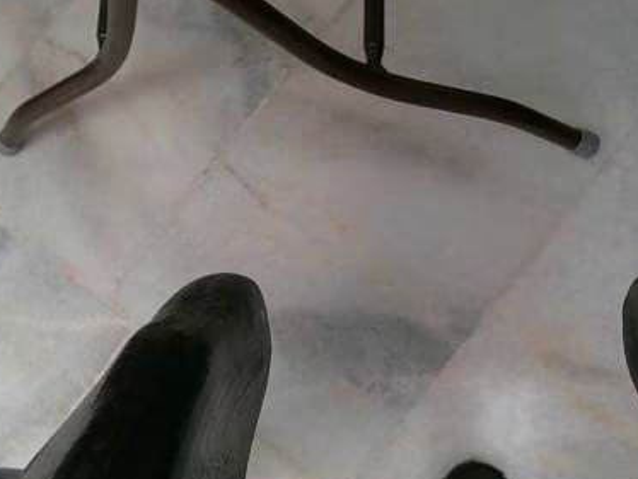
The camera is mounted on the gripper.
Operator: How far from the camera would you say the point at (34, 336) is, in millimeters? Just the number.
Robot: 741
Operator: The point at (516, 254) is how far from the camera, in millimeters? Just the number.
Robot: 658
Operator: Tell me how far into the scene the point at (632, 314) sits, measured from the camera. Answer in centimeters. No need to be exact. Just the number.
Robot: 10
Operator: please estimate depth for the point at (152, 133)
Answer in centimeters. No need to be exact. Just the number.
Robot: 77
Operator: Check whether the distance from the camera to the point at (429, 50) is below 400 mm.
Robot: no
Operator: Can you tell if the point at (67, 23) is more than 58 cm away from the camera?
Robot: yes
